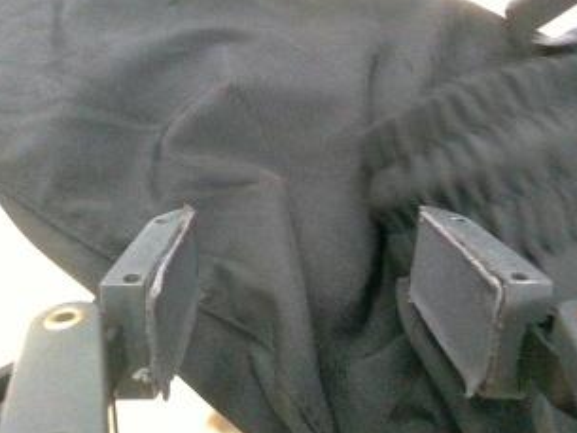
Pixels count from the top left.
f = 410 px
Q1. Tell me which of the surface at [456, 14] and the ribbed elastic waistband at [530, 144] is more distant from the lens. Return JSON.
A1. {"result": "surface at [456, 14]"}

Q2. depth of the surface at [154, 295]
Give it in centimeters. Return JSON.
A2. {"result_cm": 7.0}

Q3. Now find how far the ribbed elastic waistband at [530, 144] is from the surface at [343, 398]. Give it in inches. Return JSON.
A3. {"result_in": 3.8}

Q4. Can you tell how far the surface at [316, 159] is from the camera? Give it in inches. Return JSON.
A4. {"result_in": 6.6}

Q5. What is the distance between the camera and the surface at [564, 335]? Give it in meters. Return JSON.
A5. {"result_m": 0.064}

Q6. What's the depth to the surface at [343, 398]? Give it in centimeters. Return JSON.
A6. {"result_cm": 11.1}

